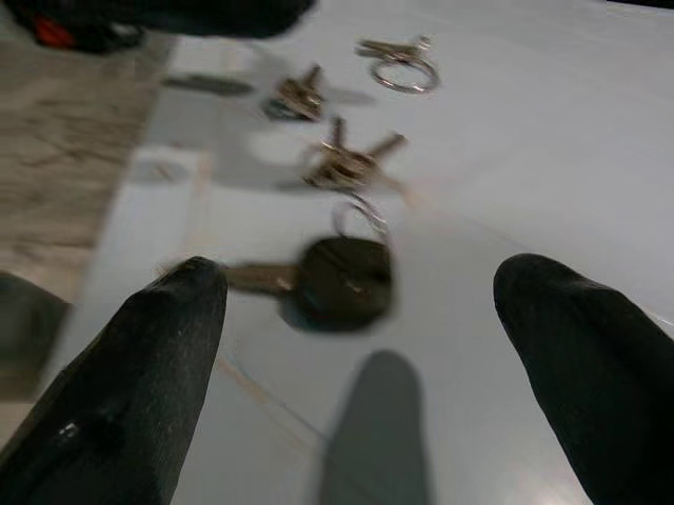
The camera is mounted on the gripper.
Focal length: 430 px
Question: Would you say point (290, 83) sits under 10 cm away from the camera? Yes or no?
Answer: no

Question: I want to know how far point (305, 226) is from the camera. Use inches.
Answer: about 6.4 in

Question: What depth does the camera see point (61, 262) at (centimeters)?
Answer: about 88.7 cm

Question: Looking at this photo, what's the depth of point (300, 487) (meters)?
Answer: about 0.104 m

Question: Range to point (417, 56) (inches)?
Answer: about 10.7 in

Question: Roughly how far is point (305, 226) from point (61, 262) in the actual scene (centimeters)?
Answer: about 91.9 cm

